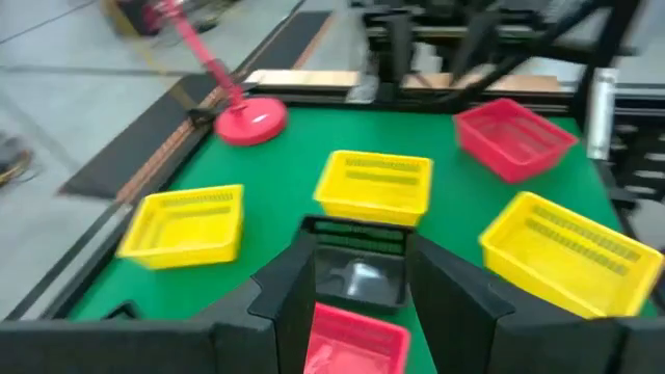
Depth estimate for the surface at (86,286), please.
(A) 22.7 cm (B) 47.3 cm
(B)
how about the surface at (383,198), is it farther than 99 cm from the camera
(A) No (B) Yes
(A)
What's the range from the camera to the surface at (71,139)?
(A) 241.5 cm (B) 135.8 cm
(A)
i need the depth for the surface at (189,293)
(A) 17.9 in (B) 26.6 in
(A)
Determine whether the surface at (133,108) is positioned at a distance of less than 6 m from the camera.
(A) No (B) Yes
(B)
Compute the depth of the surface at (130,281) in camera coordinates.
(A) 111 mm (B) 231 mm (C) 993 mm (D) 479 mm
(D)
